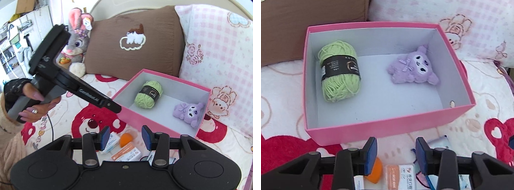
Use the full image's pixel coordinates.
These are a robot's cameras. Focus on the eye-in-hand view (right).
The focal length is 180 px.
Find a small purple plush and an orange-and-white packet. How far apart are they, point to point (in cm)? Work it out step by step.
Small purple plush: pixel (413, 66), depth ~ 39.4 cm
Orange-and-white packet: pixel (400, 177), depth ~ 29.3 cm
Offset in the image plane ~ 21.1 cm
Depth offset = 39.4 - 29.3 = 10.1 cm
Total distance = sqrt(offset in the image plane**2 + depth offset**2) = sqrt(21.1**2 + 10.1**2) = 23.4 cm
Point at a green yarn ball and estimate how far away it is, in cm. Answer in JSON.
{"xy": [339, 71], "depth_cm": 31.1}
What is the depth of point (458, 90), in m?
0.344
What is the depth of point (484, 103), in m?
0.444
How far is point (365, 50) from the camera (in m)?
0.403
